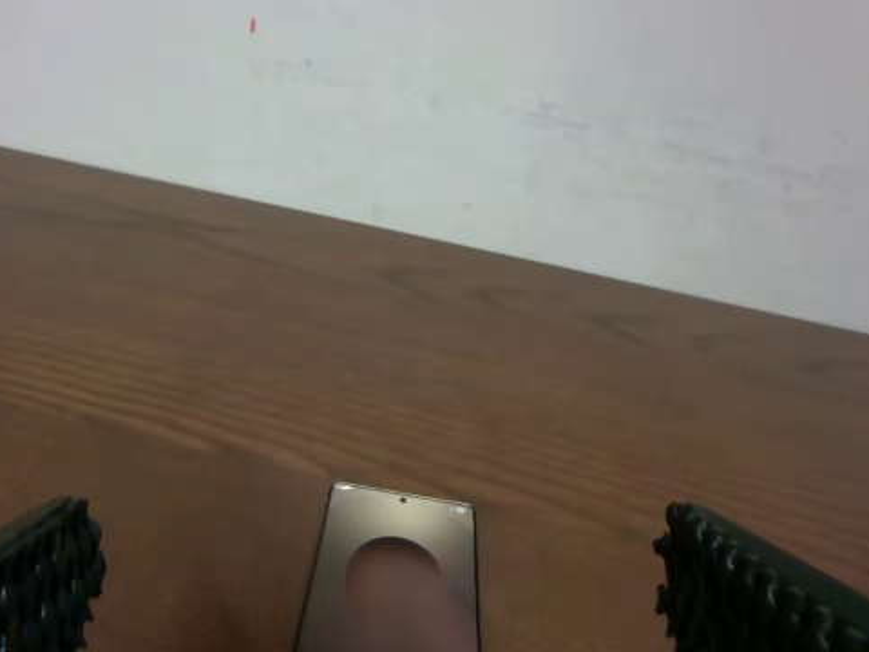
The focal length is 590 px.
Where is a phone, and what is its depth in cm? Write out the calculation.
Pixel: (391, 600)
Edges: (314, 566), (475, 566)
Size in pixels = 475 - 314 = 161 px
Real size ~ 7.9 cm
Distance = focal length * real size / size in pixels = 590 * 7.9 / 161 = 29.0 cm
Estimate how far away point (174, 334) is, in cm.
40.1
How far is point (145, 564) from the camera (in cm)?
25.8
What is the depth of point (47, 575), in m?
0.080
